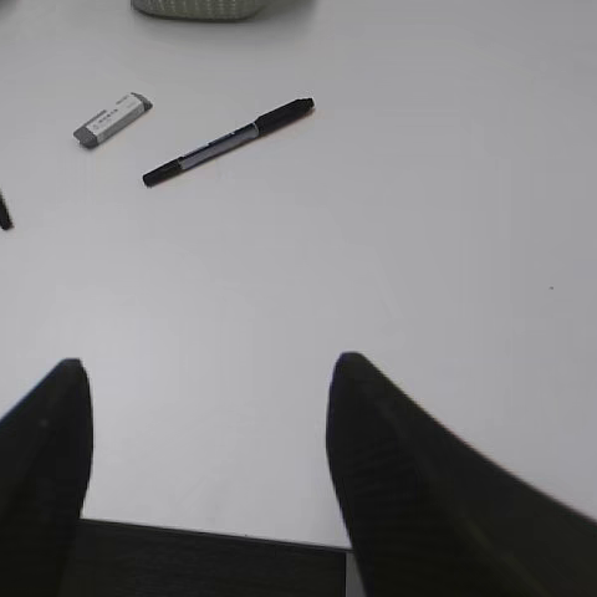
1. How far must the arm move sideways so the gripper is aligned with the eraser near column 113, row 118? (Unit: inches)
Approximately 2.5 inches to the left.
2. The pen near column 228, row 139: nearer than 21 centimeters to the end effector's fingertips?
no
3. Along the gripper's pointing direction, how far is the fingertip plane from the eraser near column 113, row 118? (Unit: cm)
Approx. 35.4 centimeters.
